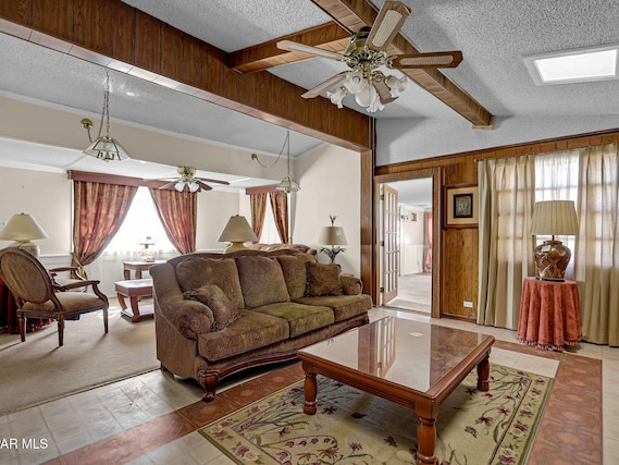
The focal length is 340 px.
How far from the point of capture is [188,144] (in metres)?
5.69

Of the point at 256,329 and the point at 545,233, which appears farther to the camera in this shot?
the point at 545,233

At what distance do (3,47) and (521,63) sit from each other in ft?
14.7

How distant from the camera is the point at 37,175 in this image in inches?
227

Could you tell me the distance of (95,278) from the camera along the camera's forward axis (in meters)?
6.39

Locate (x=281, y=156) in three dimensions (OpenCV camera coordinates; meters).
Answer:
(-0.57, -1.56, 7.06)

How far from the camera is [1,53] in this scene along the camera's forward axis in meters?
3.28

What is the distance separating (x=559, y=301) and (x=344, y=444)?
2837 millimetres

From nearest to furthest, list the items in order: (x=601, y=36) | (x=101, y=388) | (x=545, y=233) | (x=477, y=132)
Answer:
1. (x=601, y=36)
2. (x=101, y=388)
3. (x=545, y=233)
4. (x=477, y=132)

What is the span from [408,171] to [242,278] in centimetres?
317

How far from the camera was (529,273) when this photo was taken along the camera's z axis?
4.06 metres

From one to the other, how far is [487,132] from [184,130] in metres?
4.45

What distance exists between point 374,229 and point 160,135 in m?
3.66

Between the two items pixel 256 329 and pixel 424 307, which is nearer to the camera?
pixel 256 329

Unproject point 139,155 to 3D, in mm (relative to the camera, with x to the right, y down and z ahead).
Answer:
(-2463, -1124, 5068)

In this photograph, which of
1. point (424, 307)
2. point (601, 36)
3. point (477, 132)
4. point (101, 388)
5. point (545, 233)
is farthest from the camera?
point (424, 307)

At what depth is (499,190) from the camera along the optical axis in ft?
14.2

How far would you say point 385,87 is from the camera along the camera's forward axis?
2369 millimetres

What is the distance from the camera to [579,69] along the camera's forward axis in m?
2.52

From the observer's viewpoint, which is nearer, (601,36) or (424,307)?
(601,36)

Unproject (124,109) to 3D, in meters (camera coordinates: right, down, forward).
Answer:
(-2.41, -1.61, 4.55)

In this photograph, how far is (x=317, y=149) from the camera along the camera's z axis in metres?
6.77

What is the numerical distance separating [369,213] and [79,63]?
4171 millimetres
